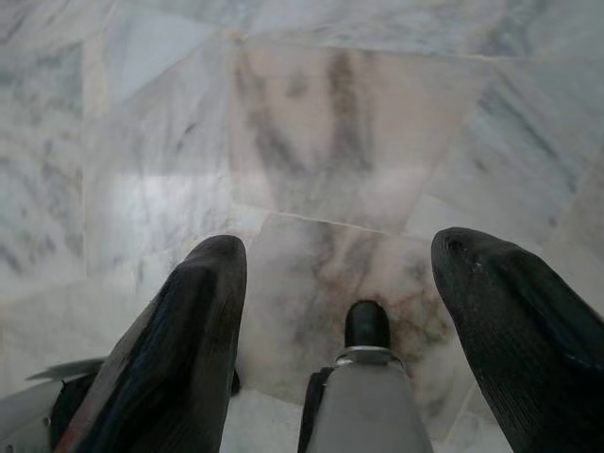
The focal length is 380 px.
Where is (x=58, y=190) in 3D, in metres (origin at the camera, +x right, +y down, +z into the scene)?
(-0.508, -0.074, 0.790)

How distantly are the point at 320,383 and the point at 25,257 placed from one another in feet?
2.542

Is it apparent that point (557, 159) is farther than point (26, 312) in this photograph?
No

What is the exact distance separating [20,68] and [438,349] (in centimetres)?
104.7

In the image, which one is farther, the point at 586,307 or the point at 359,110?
the point at 359,110

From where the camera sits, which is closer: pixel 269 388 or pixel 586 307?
pixel 586 307

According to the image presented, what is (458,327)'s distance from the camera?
3.46 inches

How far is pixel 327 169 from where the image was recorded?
26.46 inches

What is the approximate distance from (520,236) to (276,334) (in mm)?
435

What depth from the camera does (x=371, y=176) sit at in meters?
0.656

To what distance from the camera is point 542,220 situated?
603mm

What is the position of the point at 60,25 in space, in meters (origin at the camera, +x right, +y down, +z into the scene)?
(-0.536, -0.444, 0.840)

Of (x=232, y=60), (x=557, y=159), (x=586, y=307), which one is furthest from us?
(x=232, y=60)

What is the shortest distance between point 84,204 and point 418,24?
2.365 ft

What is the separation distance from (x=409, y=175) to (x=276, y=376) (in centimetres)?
41.5

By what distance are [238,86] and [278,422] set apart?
61.0 centimetres

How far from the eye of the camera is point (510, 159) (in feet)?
2.016

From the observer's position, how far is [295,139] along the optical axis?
2.252 ft

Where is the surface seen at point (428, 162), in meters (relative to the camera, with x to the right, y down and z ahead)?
(0.212, -0.105, 0.638)

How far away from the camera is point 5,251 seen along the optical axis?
2.658 ft

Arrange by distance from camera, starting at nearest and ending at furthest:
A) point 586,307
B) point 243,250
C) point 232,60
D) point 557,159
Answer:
point 586,307 → point 243,250 → point 557,159 → point 232,60

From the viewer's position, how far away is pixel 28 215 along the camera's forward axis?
803 mm

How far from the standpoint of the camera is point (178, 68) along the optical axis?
75.1 centimetres
